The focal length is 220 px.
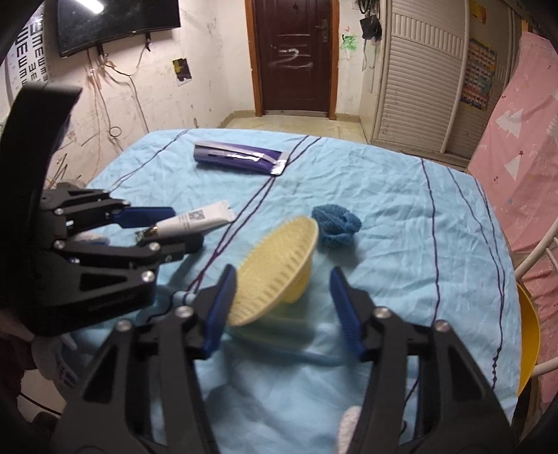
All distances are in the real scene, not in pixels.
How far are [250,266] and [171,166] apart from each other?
7.95 inches

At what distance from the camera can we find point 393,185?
0.201m

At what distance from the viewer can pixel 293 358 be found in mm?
103

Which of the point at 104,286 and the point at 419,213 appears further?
the point at 419,213

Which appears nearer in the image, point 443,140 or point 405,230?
point 405,230

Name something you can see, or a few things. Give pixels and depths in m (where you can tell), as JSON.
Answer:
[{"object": "crumpled blue cloth", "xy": [337, 225], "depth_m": 0.138}, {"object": "yellow bowl", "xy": [528, 342]}]

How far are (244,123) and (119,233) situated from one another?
2258 millimetres

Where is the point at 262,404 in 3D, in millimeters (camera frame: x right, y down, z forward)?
(-11, 99, 83)

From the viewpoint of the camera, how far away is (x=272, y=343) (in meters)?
0.108

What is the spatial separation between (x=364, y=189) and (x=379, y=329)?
157 mm

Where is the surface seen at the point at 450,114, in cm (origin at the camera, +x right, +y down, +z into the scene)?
(145.4, -91.7, 125.7)

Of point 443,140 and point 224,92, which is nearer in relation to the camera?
point 443,140

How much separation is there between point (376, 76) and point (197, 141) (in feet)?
5.675

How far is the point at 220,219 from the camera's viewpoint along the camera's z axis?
175mm

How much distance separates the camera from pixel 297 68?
184.0cm

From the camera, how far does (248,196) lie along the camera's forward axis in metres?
0.201

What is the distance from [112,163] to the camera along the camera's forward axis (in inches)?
10.99

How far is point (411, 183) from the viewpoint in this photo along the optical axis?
202 millimetres
